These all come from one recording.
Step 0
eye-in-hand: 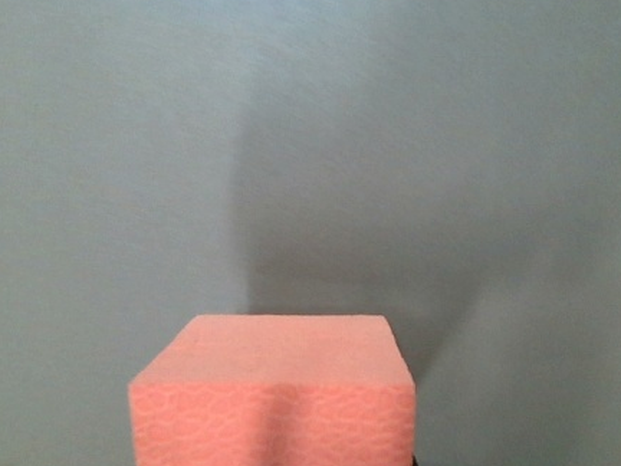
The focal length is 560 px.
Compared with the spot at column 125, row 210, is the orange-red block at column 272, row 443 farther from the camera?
no

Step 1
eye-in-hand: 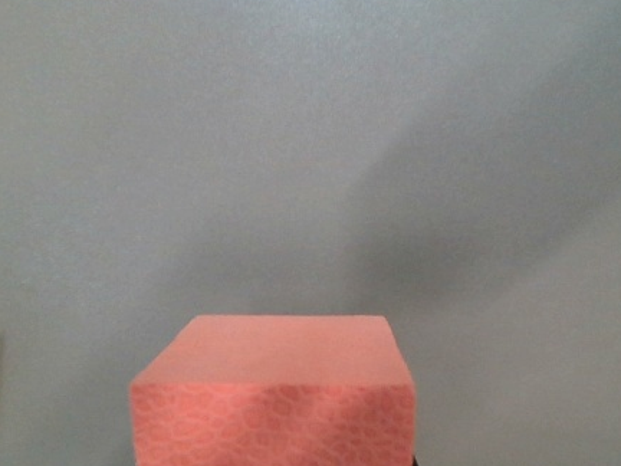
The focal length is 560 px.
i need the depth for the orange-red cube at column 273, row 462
About 0.111 m.

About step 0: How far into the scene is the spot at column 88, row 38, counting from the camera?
The spot at column 88, row 38 sits about 0.194 m away.

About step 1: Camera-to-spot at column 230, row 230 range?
Somewhere near 0.261 m.

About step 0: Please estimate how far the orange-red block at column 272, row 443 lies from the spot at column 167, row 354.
Close to 0.036 m.

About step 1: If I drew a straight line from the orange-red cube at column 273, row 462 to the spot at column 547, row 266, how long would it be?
I get 0.194 m.

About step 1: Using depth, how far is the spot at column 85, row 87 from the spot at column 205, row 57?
0.055 m or so.

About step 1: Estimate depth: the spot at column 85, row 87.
Its depth is about 0.249 m.

